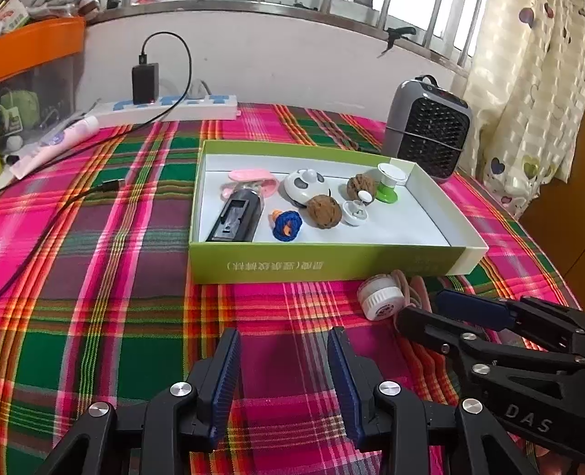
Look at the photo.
(1) Which is more close to camera, the power strip near x=215, y=109 or the spot at pixel x=381, y=294?
Solution: the spot at pixel x=381, y=294
(2) How far from the camera would you say the white knob near x=355, y=213 is?
Solution: 23.1 centimeters
(3) Which one's nearer, the green box near x=330, y=266 or the blue-and-orange knot toy near x=287, y=225?
Solution: the green box
(4) i need the depth for the cap near x=380, y=302
Solution: 15.5 centimeters
(5) Tell me the distance from the camera to the spot at pixel x=94, y=113.
Solution: 33.1 centimeters
(6) How far away from the viewer does the spot at pixel x=219, y=115 sit?
Solution: 39.4 centimeters
(7) From this vantage point, how far off is the spot at pixel x=327, y=382?
Solution: 13.4 centimeters
(8) Can you tell how much farther the camera is from the spot at pixel x=187, y=316 than from the spot at pixel x=304, y=398?
Solution: 2.2 centimeters
